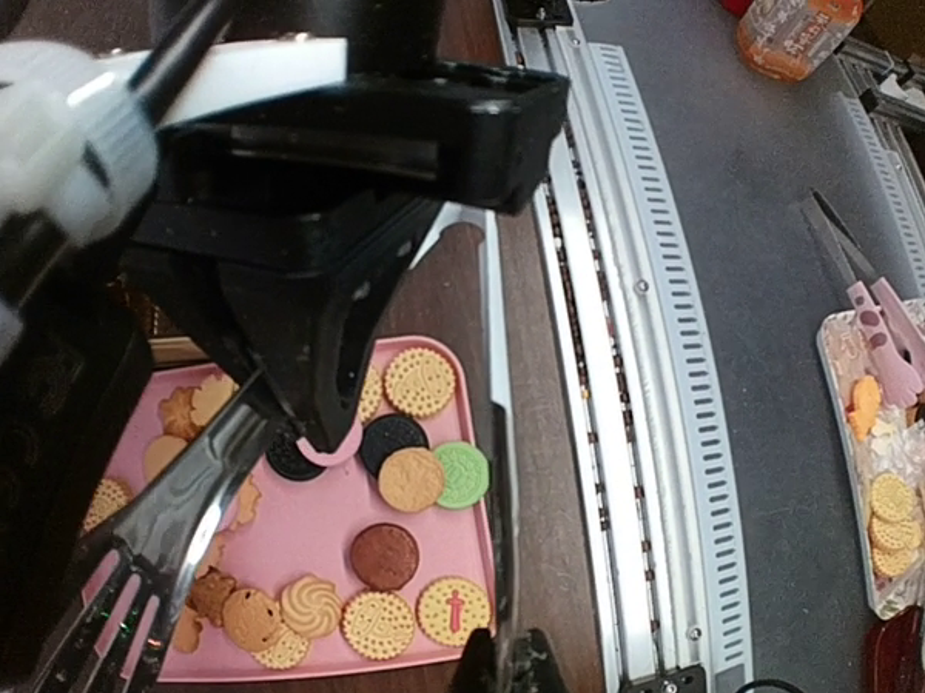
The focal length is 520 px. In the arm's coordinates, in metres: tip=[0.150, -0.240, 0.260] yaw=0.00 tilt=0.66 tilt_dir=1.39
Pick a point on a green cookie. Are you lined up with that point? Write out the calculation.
Green cookie: at (464, 464)
Going straight down, the gripper lands at: (454, 545)
Error right in the picture: about 0.006 m
Error up in the picture: about 0.054 m
Picture right, in the arm's axes = (cos(yaw), sin(yaw)) = (cos(0.00), sin(0.00)) = (1.000, 0.000)
Picture up, in the arm's axes = (-sin(yaw), cos(yaw)) = (0.000, 1.000)
Move = error right * picture right + error up * picture up = 0.006 * (1.000, 0.000) + 0.054 * (0.000, 1.000) = (0.006, 0.054) m
New position = tip + move = (0.150, -0.240) + (0.006, 0.054) = (0.156, -0.186) m
Distance to move = sqrt(0.006^2 + 0.054^2) = 0.054 m
Lined up (within 0.02 m)? 0.054 >= 0.02, so no
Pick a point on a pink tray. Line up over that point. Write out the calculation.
Pink tray: at (307, 522)
Going straight down, the gripper lands at: (454, 545)
Error right in the picture: about -0.099 m
Error up in the picture: about 0.012 m
Picture right, in the arm's axes = (cos(yaw), sin(yaw)) = (cos(0.00), sin(0.00)) = (1.000, 0.000)
Picture up, in the arm's axes = (-sin(yaw), cos(yaw)) = (0.000, 1.000)
Move = error right * picture right + error up * picture up = -0.099 * (1.000, 0.000) + 0.012 * (0.000, 1.000) = (-0.099, 0.012) m
New position = tip + move = (0.150, -0.240) + (-0.099, 0.012) = (0.051, -0.228) m
Distance to move = sqrt((-0.099)^2 + 0.012^2) = 0.100 m
Lined up before moving (within 0.02 m)? 0.100 >= 0.02, so no
